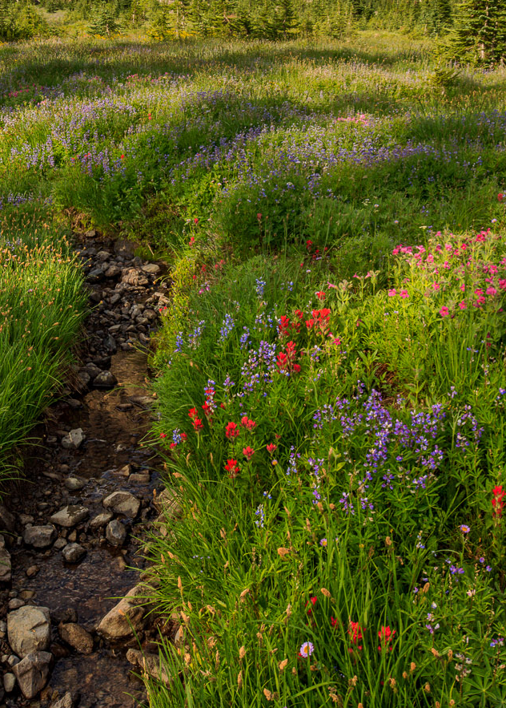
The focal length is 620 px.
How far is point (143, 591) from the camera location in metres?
3.83

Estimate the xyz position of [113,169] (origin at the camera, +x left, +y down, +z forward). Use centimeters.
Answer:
(200, -267, 838)

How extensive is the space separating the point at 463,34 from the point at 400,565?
22984mm

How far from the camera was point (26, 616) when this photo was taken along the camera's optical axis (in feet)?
11.8

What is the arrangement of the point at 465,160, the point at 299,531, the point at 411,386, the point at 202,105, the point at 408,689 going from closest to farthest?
the point at 408,689 → the point at 299,531 → the point at 411,386 → the point at 465,160 → the point at 202,105

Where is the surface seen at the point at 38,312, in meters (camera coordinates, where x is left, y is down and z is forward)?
(1.86, -0.41, 5.32)

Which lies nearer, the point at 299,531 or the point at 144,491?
the point at 299,531

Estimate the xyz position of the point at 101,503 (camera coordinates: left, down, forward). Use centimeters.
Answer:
(102, 89, 440)

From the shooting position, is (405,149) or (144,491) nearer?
(144,491)

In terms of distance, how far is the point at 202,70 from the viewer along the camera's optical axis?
568 inches

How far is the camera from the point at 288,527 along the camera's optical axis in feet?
10.8

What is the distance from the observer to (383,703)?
2.67m

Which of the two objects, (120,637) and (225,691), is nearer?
(225,691)

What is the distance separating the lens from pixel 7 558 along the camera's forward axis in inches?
154

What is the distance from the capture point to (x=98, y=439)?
16.4 feet

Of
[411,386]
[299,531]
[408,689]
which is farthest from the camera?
[411,386]

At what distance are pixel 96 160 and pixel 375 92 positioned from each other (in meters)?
6.46

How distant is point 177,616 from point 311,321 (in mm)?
1894

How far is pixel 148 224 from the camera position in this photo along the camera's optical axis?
784 cm

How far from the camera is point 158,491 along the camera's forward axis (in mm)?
4569

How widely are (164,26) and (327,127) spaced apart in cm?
2655

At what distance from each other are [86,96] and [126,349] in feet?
24.8

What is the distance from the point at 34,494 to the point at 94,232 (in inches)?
178
